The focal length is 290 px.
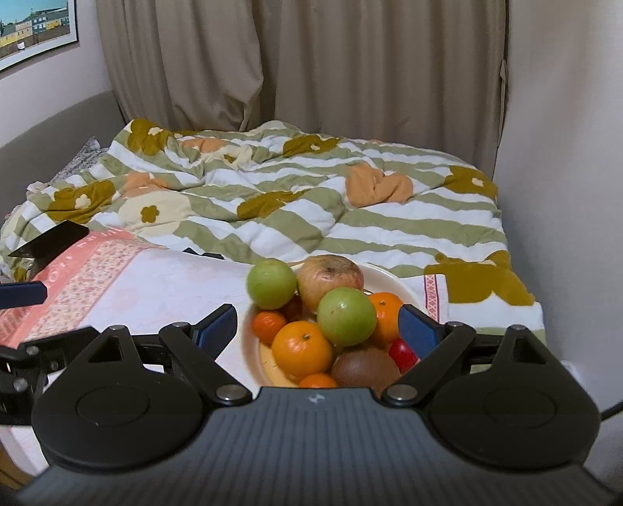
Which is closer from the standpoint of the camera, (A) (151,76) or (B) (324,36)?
(B) (324,36)

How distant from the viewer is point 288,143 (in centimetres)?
116.4

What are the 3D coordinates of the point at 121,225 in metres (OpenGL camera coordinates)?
(-0.635, 0.046, -0.802)

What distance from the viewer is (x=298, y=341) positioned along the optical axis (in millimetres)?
252

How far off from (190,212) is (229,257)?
29.7cm

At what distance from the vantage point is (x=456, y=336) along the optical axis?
0.083 meters

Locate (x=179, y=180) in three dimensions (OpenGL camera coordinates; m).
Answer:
(-0.503, 0.223, -0.983)

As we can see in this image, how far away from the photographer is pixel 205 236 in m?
0.748

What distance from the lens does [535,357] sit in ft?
0.213

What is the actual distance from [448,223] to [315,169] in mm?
499

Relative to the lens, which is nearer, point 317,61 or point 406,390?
point 406,390

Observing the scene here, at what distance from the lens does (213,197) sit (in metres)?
0.906

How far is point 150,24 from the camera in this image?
1.053m

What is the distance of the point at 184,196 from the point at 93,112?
1132mm

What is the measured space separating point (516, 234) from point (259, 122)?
51.15 inches

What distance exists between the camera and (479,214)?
0.750 m

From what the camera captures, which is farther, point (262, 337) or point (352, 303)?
point (262, 337)
